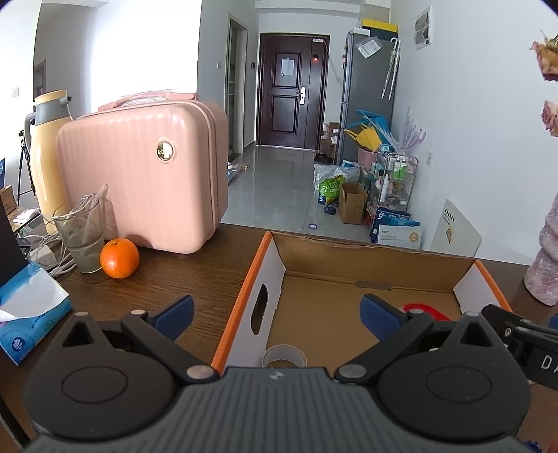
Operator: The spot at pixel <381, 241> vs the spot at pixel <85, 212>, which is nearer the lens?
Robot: The spot at pixel <85, 212> sits closer.
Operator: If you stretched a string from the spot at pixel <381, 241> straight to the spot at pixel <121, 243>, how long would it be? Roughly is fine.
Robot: Just about 1.5 m.
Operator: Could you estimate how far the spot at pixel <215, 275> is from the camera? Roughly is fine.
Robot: Somewhere near 0.4 m.
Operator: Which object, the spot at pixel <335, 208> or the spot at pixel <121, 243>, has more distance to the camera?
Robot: My answer is the spot at pixel <335, 208>.
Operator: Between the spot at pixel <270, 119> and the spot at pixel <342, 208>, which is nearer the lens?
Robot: That's the spot at pixel <342, 208>.
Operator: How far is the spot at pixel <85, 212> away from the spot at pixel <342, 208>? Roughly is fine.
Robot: I get 2.1 m.
